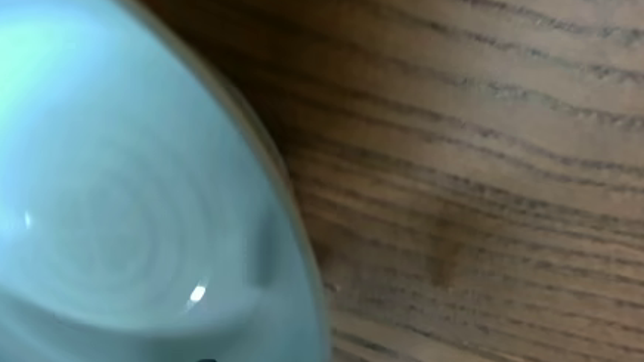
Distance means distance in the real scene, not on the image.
Question: distance between the spot at pixel (625, 300) and the spot at pixel (136, 141)? A rough figure will do. Answer in a sentence.
Answer: The direct distance between the spot at pixel (625, 300) and the spot at pixel (136, 141) works out to 12 cm.

Question: From the camera, how far is the spot at pixel (74, 33)? A rough figure will do. Answer in a sentence.
Answer: The spot at pixel (74, 33) sits 10 cm from the camera.

Question: What distance is the spot at pixel (251, 22) from the camera at? A rough figure will do. Answer in a sentence.
Answer: In camera coordinates, the spot at pixel (251, 22) has a depth of 10 cm.

Question: Estimate the camera's range to the spot at pixel (213, 135). A rough figure will do. Answer in a sentence.
Answer: The z-distance from the camera to the spot at pixel (213, 135) is 10 cm.

Question: The spot at pixel (136, 141) — depth? A rough figure will do. Answer in a sentence.
Answer: From the viewpoint of this photo, the spot at pixel (136, 141) is 10 cm away.

Question: How far from the camera would you say the spot at pixel (625, 300) is? A rough figure will do. Answer in a sentence.
Answer: The spot at pixel (625, 300) is at a depth of 11 cm.

Question: Depth of the spot at pixel (112, 274) from the viewer? A rough figure will do. Answer in a sentence.
Answer: The spot at pixel (112, 274) lies at roughly 11 cm from the camera.

